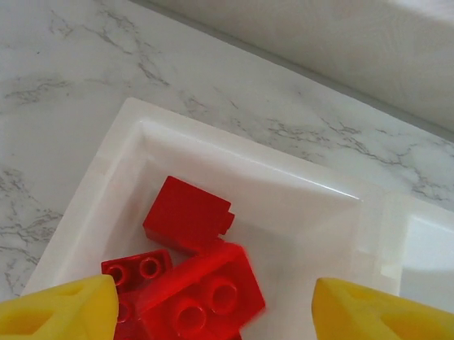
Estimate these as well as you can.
(1) Quick check: width of the red lego at x=186, y=219? I need it in mm.
Solution: 39mm
(2) how far away is the red lego at x=186, y=219 from the camera in this shot
I need it in mm.
Solution: 169mm
